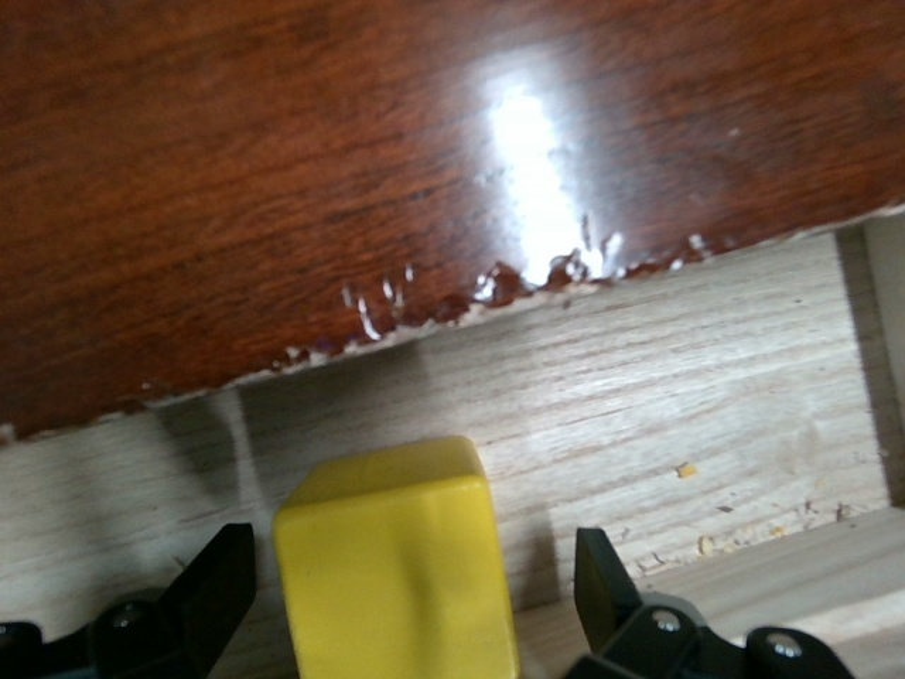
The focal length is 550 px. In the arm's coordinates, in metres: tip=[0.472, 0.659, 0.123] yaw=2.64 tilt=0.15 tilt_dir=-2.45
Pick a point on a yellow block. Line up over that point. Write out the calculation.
Yellow block: at (390, 559)
Where the gripper would land: (420, 540)
Offset right in the image ~ -0.006 m
Offset up in the image ~ 0.011 m (as if seen from straight overhead; perspective puts the point's pixel below the landing spot)
Image right, in the arm's axes = (cos(yaw), sin(yaw)) = (cos(2.64), sin(2.64)) = (-0.877, 0.481)
Image up, in the arm's axes = (-sin(yaw), cos(yaw)) = (-0.481, -0.877)
Move = offset right * image right + offset up * image up = -0.006 * (-0.877, 0.481) + 0.011 * (-0.481, -0.877) = (0.000, -0.013) m
New position = tip + move = (0.472, 0.659) + (0.000, -0.013) = (0.472, 0.646) m
Distance to move = sqrt(0.000**2 + (-0.013)**2) = 0.013 m
Lined up before the move (within 0.02 m)? 0.013 < 0.02, so yes
